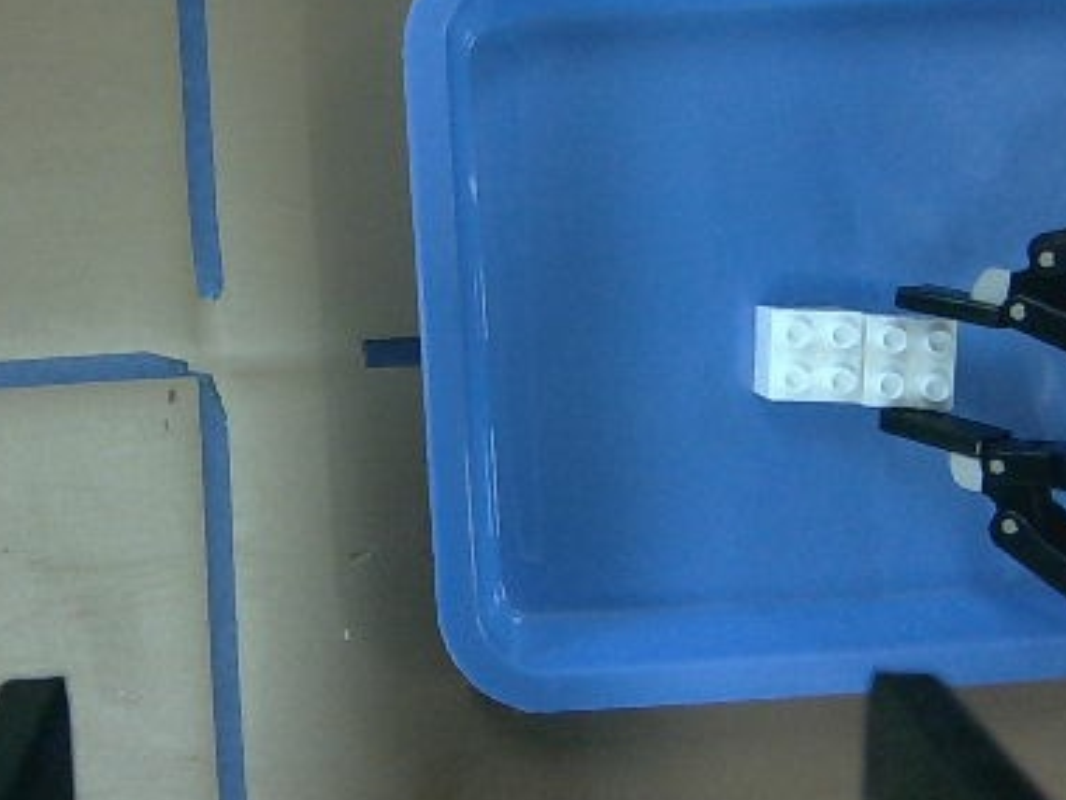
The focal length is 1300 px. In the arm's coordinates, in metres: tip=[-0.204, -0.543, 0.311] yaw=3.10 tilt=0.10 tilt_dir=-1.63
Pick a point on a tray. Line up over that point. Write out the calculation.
Tray: at (683, 130)
Going straight down, the gripper lands at: (408, 375)
Gap right in the image: about 0.101 m
Gap up in the image: about 0.088 m
Image right, in the arm's axes = (cos(yaw), sin(yaw)) = (cos(3.10), sin(3.10)) = (-0.999, 0.042)
Image up, in the arm's axes = (-sin(yaw), cos(yaw)) = (-0.042, -0.999)
Move = gap right * image right + gap up * image up = 0.101 * (-0.999, 0.042) + 0.088 * (-0.042, -0.999) = (-0.105, -0.084) m
Goal = tip + move = (-0.204, -0.543) + (-0.105, -0.084) = (-0.309, -0.627) m
Length of the move = sqrt((-0.105)^2 + (-0.084)^2) = 0.134 m
Lined up already (within 0.02 m)? 0.134 >= 0.02, so no
